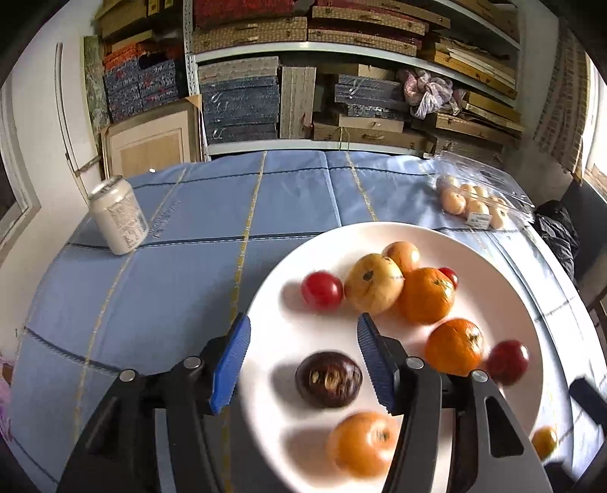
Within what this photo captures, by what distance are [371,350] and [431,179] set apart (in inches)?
15.65

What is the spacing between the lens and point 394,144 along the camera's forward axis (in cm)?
107.6

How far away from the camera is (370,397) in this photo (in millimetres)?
136

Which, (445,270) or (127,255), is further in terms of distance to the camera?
(127,255)

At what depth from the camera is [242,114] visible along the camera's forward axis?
969 millimetres

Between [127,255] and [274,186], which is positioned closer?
[127,255]

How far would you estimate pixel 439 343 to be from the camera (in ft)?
0.44

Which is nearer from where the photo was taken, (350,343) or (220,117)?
(350,343)

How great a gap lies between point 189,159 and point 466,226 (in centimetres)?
114.6

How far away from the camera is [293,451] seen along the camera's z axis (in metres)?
0.10

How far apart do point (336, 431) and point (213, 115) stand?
126.5cm

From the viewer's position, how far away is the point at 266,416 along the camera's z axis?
0.11 metres

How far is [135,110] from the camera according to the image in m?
0.85

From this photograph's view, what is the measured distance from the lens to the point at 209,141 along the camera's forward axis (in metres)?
1.04

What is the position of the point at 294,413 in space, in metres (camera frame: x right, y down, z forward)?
(-0.006, 0.099, 0.125)

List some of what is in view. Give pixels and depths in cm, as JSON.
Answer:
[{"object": "dark fruit", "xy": [328, 379], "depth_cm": 12.5}, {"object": "red tomato", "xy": [323, 290], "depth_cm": 17.1}, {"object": "white plate", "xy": [379, 230], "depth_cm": 22.2}, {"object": "can", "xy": [118, 216], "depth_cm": 20.5}]

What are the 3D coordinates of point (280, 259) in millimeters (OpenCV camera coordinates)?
(-25, 2, 236)

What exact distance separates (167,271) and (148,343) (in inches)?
3.35
